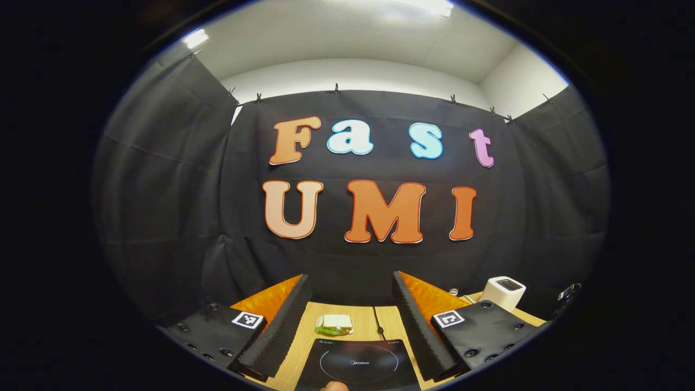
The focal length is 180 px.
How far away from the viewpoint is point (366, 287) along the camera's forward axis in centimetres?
70.7

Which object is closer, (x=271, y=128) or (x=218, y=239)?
(x=218, y=239)

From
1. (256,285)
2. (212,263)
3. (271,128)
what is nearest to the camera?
(212,263)

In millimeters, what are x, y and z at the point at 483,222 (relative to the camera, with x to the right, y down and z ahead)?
(692, 146, 669)

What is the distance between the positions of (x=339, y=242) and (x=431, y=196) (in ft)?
1.547

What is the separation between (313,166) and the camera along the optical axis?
0.788 metres

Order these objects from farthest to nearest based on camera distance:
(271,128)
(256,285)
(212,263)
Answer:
1. (271,128)
2. (256,285)
3. (212,263)

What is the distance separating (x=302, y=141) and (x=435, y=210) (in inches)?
29.43

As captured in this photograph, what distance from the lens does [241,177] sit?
81.2cm

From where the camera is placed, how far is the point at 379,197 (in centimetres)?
72.6

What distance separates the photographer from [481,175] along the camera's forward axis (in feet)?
2.293

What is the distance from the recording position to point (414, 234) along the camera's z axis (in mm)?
700

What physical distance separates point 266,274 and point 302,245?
30.7cm

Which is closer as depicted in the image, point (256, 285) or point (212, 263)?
point (212, 263)

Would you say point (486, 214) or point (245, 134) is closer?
point (486, 214)

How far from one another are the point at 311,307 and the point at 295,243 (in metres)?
0.358

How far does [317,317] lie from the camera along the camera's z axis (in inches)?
21.61

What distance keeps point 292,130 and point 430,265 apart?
104.9 centimetres

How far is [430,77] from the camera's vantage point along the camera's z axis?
4.308 feet

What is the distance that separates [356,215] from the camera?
28.60 inches

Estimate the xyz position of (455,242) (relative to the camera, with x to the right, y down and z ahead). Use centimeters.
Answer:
(51.1, 24.3, 67.7)

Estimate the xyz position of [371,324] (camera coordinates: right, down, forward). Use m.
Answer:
(0.096, 0.568, 0.501)

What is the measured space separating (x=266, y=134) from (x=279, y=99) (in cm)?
34.2
